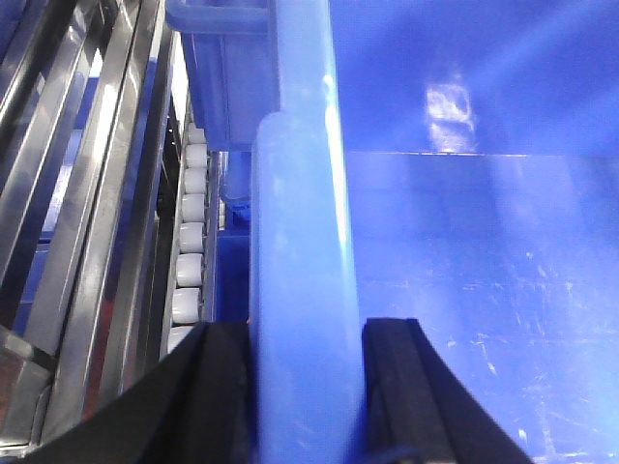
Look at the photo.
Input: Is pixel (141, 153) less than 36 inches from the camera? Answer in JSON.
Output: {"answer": true}
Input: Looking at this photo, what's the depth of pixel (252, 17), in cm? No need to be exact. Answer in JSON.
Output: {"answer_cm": 34}
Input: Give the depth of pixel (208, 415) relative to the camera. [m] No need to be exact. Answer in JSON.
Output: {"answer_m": 0.08}
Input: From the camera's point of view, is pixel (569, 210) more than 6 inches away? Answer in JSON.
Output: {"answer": true}
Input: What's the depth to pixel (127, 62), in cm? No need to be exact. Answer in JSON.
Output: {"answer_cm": 60}
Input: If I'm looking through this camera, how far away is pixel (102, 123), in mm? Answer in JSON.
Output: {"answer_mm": 532}
